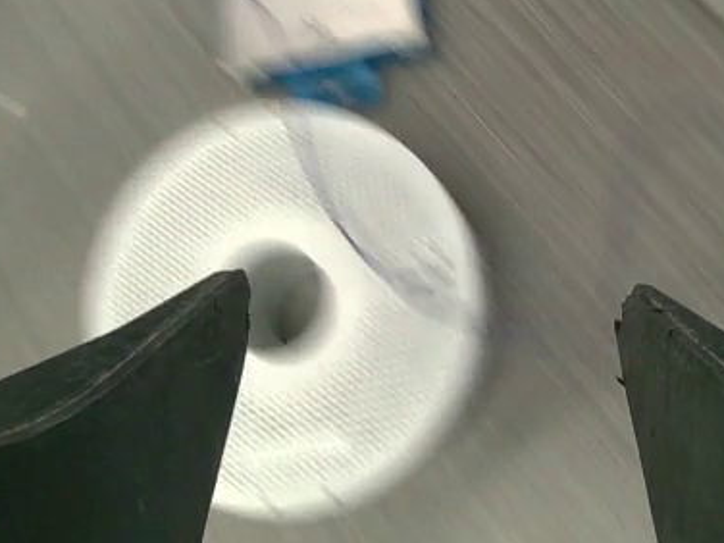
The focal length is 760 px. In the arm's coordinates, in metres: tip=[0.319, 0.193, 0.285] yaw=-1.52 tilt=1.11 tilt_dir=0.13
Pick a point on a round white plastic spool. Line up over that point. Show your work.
Round white plastic spool: pixel (301, 195)
Where the gripper would land: (510, 350)
Error right in the picture ≈ -0.099 m
Error up in the picture ≈ 0.073 m
Picture right, in the arm's axes = (cos(yaw), sin(yaw)) = (cos(-1.52), sin(-1.52)) = (0.051, -0.999)
Picture up, in the arm's axes = (-sin(yaw), cos(yaw)) = (0.999, 0.051)
Move = error right × picture right + error up × picture up = -0.099 × (0.051, -0.999) + 0.073 × (0.999, 0.051) = (0.068, 0.103) m
New position = tip + move = (0.319, 0.193) + (0.068, 0.103) = (0.387, 0.296) m
Length of the move = √(0.068² + 0.103²) = 0.123 m
Lined up already (within 0.02 m)? 0.123 ≥ 0.02, so no
